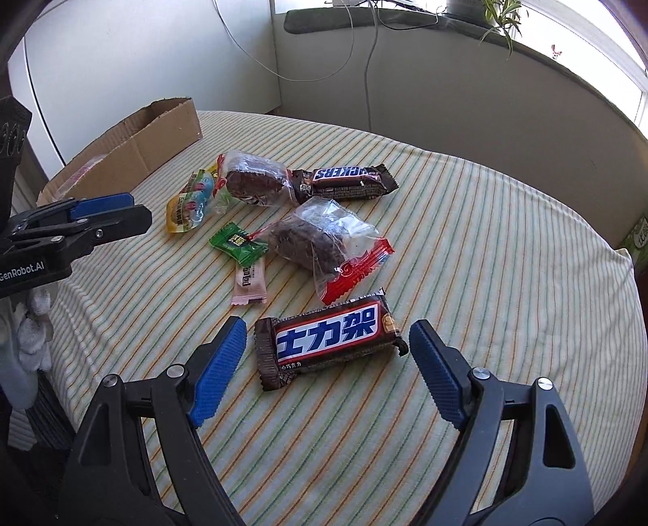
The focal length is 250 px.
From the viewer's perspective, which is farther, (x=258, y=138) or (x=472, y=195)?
(x=258, y=138)

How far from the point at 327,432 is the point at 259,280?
0.097 m

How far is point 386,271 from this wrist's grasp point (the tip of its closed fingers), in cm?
5.2

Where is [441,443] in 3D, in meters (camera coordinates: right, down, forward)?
(0.057, 0.093, 0.088)

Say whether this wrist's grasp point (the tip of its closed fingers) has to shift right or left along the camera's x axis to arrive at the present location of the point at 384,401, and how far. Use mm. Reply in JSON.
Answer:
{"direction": "right", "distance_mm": 28}

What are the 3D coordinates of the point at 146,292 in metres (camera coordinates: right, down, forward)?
(-0.132, 0.027, 0.147)

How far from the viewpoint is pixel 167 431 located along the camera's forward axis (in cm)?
4.2

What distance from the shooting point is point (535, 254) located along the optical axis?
0.154 m

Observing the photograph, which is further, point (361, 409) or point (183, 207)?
point (183, 207)

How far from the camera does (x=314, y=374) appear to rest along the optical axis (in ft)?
0.387

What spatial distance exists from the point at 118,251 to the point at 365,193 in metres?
0.228

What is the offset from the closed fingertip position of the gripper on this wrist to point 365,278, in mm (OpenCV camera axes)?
(24, -22, 24)

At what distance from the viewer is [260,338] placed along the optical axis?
0.411ft

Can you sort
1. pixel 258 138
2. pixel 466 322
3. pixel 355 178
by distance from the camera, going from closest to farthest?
pixel 466 322 → pixel 355 178 → pixel 258 138

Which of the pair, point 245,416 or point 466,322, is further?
point 466,322

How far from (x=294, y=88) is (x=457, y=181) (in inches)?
24.20

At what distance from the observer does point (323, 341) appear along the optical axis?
4.45 inches

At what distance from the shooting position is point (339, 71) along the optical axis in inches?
19.92

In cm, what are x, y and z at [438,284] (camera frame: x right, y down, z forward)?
(7.1, 1.8, 14.6)

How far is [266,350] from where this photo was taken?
0.120m

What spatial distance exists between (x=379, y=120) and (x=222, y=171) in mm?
531

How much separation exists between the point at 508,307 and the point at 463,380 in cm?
10.0

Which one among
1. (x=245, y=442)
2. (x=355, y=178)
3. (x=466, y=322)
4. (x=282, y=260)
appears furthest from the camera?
(x=355, y=178)

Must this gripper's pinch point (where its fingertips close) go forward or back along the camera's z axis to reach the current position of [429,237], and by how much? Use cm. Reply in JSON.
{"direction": "forward", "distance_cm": 4.1}

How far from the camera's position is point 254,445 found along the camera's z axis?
9.3 centimetres

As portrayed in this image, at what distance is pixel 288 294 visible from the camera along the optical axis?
149 millimetres

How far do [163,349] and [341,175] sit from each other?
0.582ft
